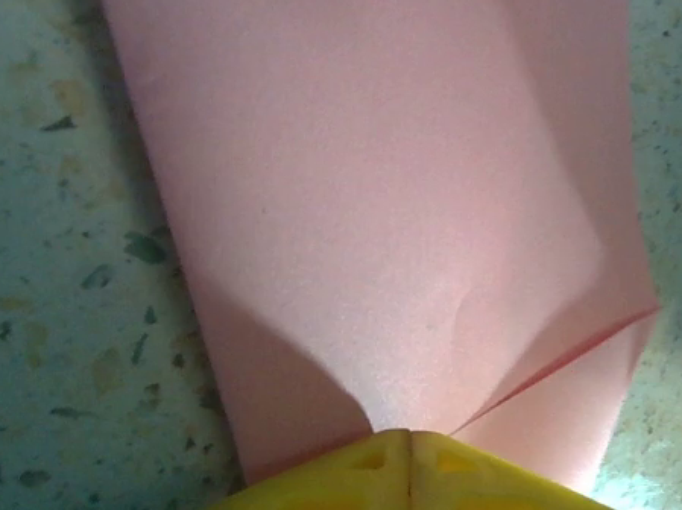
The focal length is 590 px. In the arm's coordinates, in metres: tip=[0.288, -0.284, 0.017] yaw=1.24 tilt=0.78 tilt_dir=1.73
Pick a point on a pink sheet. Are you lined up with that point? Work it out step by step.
Pink sheet: pixel (375, 73)
Where the gripper would land if it went straight down: (385, 451)
Error right in the image: about -0.004 m
Error up in the image: about 0.060 m
Image right, in the arm's axes = (cos(yaw), sin(yaw)) = (cos(1.24), sin(1.24)) = (0.325, 0.946)
Image up, in the arm's axes = (-sin(yaw), cos(yaw)) = (-0.946, 0.325)
Move = error right * image right + error up * image up = -0.004 * (0.325, 0.946) + 0.060 * (-0.946, 0.325) = (-0.058, 0.016) m
Goal = tip + move = (0.288, -0.284) + (-0.058, 0.016) = (0.230, -0.268) m
Distance to move = sqrt((-0.058)^2 + 0.016^2) = 0.060 m
Lined up (within 0.02 m)? 0.060 >= 0.02, so no
